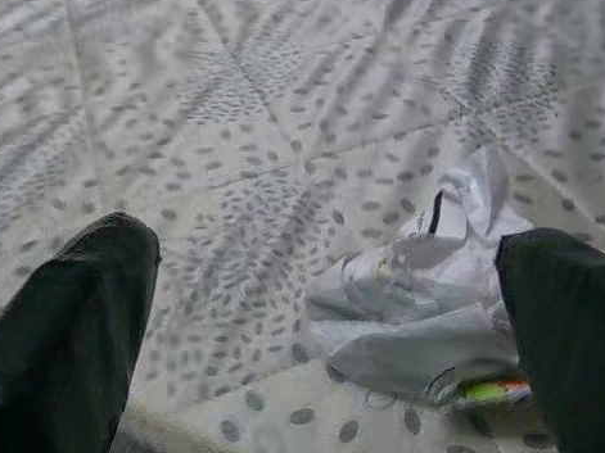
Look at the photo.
### Which is nearest the camera out of point (479, 108) and the crumpled white wrapper near (418, 306)?
the crumpled white wrapper near (418, 306)

### What depth does the camera see point (504, 37) at?
342 mm

### Give an estimate of the distance between point (41, 236) and the crumpled white wrapper near (418, 306).
179 mm

### How far from the camera would you say point (424, 331) is?
155 mm

### Any idea how far point (416, 362) is from point (504, 37)?
261 mm

### depth check: point (41, 236) beyond point (351, 343)? Answer yes or no.
yes

### how far away is point (424, 331) from point (479, 108)
177 mm

